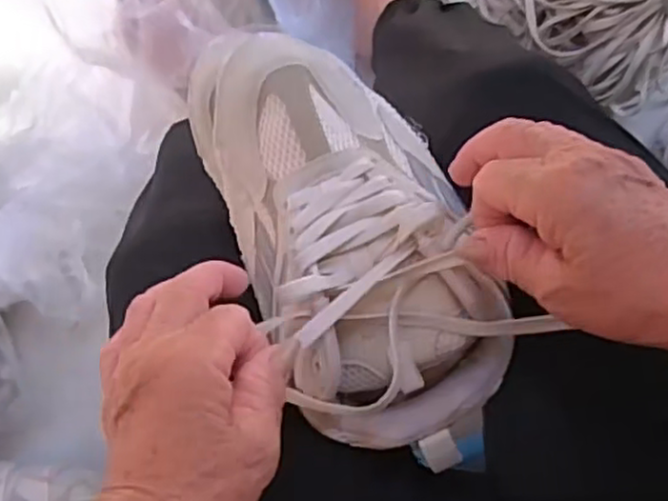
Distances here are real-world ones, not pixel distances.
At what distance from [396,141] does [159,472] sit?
0.210 m

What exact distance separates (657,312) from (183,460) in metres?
0.176

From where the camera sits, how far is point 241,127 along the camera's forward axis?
0.372m

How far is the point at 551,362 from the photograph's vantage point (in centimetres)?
38.3

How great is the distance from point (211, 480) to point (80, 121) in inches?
18.98

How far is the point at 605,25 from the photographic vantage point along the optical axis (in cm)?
67.1

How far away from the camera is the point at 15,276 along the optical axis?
75.6 centimetres

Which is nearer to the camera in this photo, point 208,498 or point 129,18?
point 208,498

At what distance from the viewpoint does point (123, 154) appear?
0.680m

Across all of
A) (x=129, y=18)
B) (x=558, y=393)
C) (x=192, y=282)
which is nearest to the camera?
(x=192, y=282)

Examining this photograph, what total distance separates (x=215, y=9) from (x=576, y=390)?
0.516m

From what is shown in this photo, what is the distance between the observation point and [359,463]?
1.216 feet

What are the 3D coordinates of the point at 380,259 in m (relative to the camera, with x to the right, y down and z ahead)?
(0.023, 0.004, 0.341)

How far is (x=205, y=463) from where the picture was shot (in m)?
0.257

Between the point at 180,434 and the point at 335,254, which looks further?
the point at 335,254

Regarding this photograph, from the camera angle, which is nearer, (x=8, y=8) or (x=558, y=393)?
(x=558, y=393)

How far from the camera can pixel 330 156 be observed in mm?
355

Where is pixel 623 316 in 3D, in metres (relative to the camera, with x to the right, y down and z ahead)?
(0.103, 0.024, 0.251)

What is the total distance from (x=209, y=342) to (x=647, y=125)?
585mm

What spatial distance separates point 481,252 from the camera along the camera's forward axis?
0.988 feet

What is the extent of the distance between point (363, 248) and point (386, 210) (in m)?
0.021

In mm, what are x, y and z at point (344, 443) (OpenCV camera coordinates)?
(6, 101, 373)

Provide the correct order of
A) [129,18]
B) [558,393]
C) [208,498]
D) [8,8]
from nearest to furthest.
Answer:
[208,498]
[558,393]
[129,18]
[8,8]
